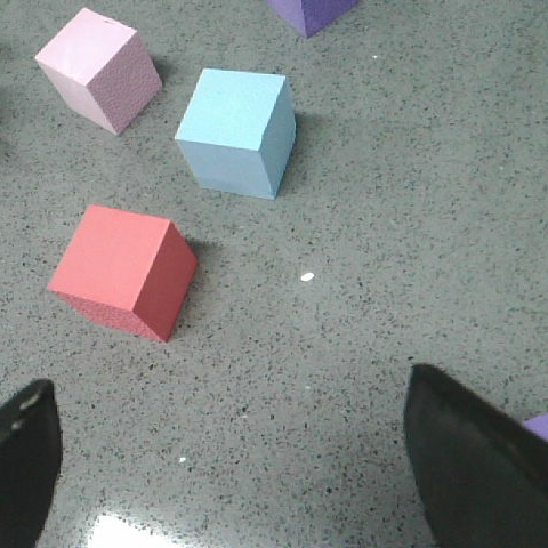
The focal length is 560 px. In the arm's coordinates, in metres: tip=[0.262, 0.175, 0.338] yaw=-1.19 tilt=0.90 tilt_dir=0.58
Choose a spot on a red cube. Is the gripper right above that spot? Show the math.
Red cube: at (125, 271)
Spot straight below the gripper: (345, 519)
Error right in the picture: about -0.108 m
Error up in the picture: about 0.132 m
Picture right, in the arm's axes = (cos(yaw), sin(yaw)) = (cos(-1.19), sin(-1.19)) = (0.372, -0.928)
Picture up, in the arm's axes = (-sin(yaw), cos(yaw)) = (0.928, 0.372)
Move = error right * picture right + error up * picture up = -0.108 * (0.372, -0.928) + 0.132 * (0.928, 0.372) = (0.082, 0.149) m
Goal = tip + move = (0.262, 0.175) + (0.082, 0.149) = (0.344, 0.324) m
Distance to move = sqrt(0.082^2 + 0.149^2) = 0.170 m
Lined up (within 0.02 m)? 0.170 >= 0.02, so no
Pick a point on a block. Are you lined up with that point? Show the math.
Block: at (236, 131)
Spot straight below the gripper: (345, 519)
Error right in the picture: about -0.036 m
Error up in the picture: about 0.218 m
Picture right, in the arm's axes = (cos(yaw), sin(yaw)) = (cos(-1.19), sin(-1.19)) = (0.372, -0.928)
Picture up, in the arm's axes = (-sin(yaw), cos(yaw)) = (0.928, 0.372)
Move = error right * picture right + error up * picture up = -0.036 * (0.372, -0.928) + 0.218 * (0.928, 0.372) = (0.189, 0.115) m
Goal = tip + move = (0.262, 0.175) + (0.189, 0.115) = (0.451, 0.290) m
Distance to move = sqrt(0.189^2 + 0.115^2) = 0.221 m
Lined up (within 0.02 m)? 0.221 >= 0.02, so no
